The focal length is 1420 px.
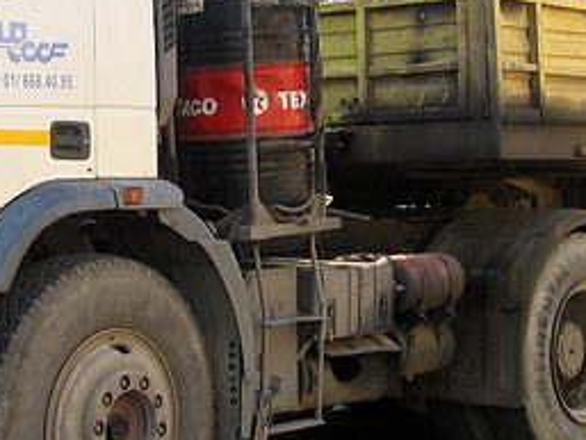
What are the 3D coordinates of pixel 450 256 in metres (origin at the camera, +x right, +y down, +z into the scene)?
(0.82, 0.19, 7.61)

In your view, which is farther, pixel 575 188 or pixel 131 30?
pixel 575 188

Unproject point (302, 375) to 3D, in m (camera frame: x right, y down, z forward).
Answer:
(0.04, 0.69, 6.45)

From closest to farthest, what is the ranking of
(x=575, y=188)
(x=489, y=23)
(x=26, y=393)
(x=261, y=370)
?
1. (x=26, y=393)
2. (x=261, y=370)
3. (x=489, y=23)
4. (x=575, y=188)

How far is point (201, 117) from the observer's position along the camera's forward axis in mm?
6256

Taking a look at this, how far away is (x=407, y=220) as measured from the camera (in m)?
8.14

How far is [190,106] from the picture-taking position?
6278 mm

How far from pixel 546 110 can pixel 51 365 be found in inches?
139

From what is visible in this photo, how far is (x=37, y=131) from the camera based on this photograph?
517 centimetres

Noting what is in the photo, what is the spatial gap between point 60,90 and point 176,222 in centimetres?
73

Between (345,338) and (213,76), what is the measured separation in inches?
55.3

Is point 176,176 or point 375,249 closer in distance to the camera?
point 176,176

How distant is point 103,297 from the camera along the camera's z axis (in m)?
5.24

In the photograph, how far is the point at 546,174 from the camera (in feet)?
27.7

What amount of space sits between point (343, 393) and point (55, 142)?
7.46 feet

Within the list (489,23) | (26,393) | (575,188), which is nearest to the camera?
(26,393)

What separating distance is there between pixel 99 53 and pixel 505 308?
297cm

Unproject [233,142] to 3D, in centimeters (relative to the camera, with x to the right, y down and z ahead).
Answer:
(-26, -34, 622)

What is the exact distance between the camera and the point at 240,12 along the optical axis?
20.2ft

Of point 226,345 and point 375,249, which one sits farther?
point 375,249

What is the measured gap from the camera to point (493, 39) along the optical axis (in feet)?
23.8

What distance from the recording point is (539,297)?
753cm

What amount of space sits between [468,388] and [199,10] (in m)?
2.61
